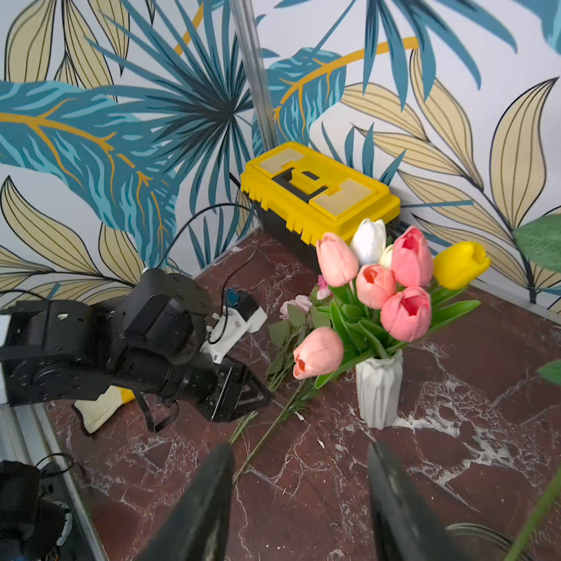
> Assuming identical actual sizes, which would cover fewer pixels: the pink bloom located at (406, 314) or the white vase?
The white vase
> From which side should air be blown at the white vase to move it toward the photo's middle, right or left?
Right
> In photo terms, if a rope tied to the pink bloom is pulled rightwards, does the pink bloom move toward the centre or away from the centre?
Away from the centre
